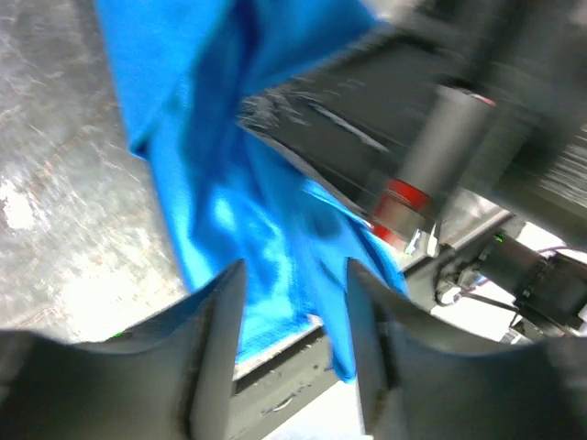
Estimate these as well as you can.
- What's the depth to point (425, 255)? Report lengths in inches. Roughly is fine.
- It's about 16 inches away.
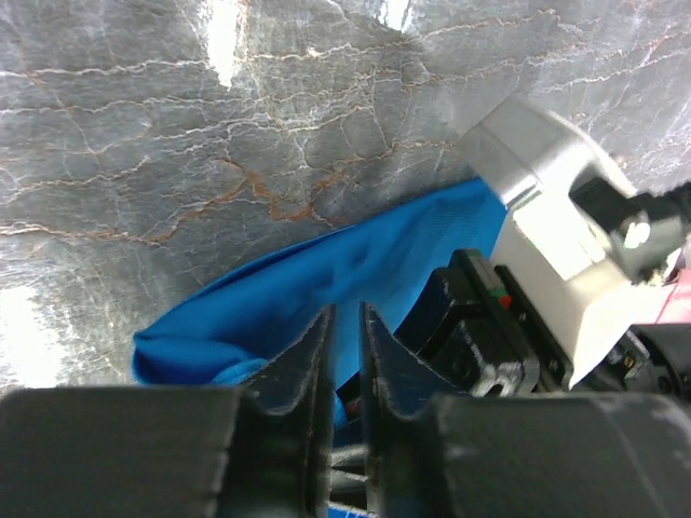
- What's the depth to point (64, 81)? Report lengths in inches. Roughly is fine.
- It's about 4 inches away.
